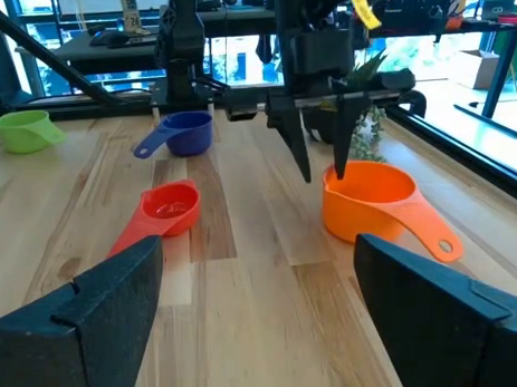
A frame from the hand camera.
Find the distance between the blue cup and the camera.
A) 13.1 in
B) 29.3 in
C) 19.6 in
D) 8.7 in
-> C
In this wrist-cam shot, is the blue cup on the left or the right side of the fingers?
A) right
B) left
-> B
